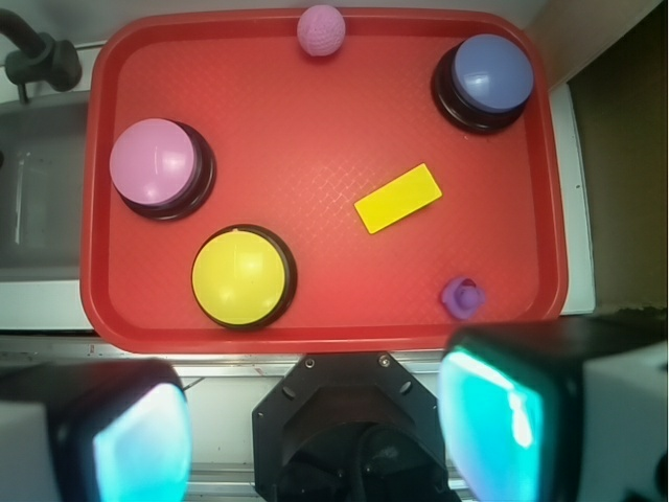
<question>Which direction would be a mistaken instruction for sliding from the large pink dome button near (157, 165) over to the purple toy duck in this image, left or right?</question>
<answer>Left</answer>
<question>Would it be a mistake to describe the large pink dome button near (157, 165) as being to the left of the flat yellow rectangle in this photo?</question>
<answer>No</answer>
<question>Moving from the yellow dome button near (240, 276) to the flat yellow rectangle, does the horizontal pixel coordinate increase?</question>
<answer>Yes</answer>
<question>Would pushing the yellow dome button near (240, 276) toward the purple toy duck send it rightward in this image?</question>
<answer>Yes</answer>
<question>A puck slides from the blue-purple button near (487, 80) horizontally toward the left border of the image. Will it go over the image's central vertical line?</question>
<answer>Yes</answer>
